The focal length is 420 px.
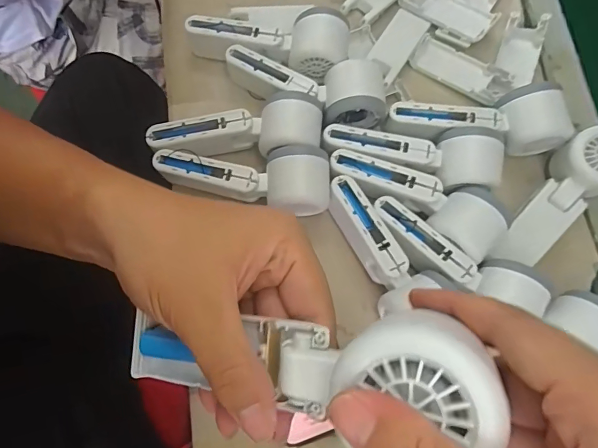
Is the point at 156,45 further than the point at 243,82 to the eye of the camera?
Yes

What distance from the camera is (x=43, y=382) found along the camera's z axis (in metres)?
0.384

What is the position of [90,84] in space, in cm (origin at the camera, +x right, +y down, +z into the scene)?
(-26.7, -17.7, 50.6)

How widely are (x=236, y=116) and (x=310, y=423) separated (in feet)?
0.950

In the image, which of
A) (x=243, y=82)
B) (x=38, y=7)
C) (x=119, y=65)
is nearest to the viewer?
(x=243, y=82)

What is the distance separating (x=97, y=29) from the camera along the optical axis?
62.7 centimetres

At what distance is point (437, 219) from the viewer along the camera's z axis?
1.312 feet

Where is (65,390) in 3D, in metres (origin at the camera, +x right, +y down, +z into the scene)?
(-0.236, 0.168, 0.391)

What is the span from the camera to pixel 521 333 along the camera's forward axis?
0.160 metres

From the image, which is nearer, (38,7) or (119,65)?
(119,65)

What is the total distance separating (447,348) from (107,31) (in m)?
0.684

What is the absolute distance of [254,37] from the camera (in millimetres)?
427

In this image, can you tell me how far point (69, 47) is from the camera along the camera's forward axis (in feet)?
2.012

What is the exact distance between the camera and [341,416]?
0.465 feet

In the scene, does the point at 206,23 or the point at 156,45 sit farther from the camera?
the point at 156,45

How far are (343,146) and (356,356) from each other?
11.15 inches

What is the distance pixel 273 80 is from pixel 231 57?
5.3 cm

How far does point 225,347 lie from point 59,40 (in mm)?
641

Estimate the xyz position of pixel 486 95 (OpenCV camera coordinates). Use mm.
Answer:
(191, -134, 469)

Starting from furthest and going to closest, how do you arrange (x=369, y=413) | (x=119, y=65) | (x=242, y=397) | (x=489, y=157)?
(x=119, y=65) → (x=489, y=157) → (x=242, y=397) → (x=369, y=413)

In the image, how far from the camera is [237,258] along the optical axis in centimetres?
18.9

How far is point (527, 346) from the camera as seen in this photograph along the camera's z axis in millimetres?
156

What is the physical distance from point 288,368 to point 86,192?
0.454ft
